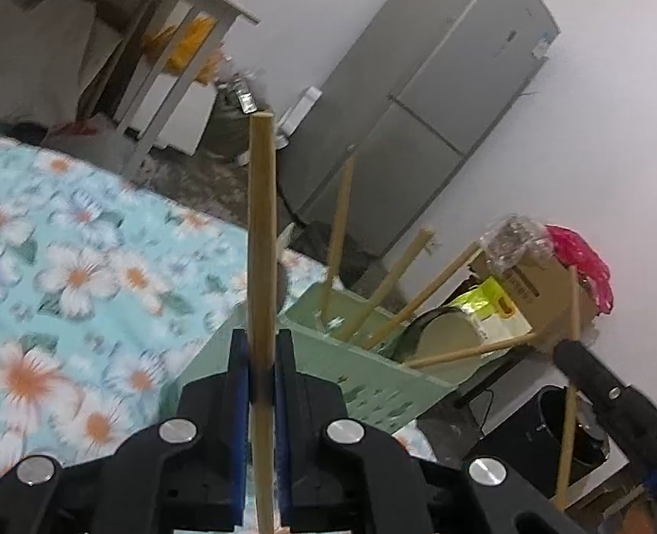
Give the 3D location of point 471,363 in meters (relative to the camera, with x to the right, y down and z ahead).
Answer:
(0.114, 0.076, 0.345)

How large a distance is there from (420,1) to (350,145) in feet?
2.717

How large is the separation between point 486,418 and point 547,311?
60.6 centimetres

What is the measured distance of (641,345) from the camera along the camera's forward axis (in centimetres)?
148.5

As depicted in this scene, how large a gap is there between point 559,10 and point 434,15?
3.215ft

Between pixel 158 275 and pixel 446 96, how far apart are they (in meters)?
1.912

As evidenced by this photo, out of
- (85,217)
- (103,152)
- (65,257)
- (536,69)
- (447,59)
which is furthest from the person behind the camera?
(536,69)

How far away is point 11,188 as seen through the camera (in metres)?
0.342

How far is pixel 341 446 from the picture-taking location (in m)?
0.081

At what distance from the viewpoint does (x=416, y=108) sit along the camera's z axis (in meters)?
1.978

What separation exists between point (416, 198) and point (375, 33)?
2.916ft

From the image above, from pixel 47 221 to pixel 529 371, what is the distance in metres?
1.893

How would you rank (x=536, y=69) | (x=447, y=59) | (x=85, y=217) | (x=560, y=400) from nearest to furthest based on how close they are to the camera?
(x=85, y=217), (x=560, y=400), (x=447, y=59), (x=536, y=69)

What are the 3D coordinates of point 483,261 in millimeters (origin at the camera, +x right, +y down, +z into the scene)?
(630, -14, 1786)

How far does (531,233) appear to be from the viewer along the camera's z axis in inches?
64.51

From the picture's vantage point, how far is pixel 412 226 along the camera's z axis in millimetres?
2565

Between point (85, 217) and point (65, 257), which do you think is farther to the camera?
point (85, 217)

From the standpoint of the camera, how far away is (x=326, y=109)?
2256mm

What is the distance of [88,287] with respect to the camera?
326mm

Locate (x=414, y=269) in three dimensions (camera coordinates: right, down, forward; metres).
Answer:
(0.473, 0.015, 2.479)

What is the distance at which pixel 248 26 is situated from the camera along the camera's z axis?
2.031 metres

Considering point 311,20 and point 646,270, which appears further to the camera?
point 311,20

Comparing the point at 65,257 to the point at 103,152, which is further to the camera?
the point at 103,152
